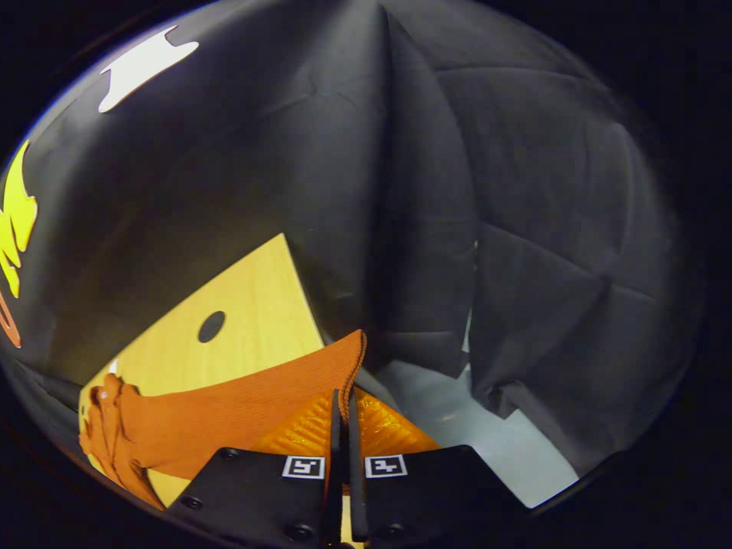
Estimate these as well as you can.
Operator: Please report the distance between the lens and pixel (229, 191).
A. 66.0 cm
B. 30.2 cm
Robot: B
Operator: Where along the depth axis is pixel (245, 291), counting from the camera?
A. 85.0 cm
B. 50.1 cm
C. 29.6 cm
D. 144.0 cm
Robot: C
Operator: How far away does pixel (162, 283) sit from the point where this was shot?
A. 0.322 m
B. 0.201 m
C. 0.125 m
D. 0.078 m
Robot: A
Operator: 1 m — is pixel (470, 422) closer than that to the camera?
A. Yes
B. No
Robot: A
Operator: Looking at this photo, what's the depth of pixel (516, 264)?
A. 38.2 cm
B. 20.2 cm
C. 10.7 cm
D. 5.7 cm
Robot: A
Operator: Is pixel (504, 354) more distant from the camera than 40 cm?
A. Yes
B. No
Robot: A
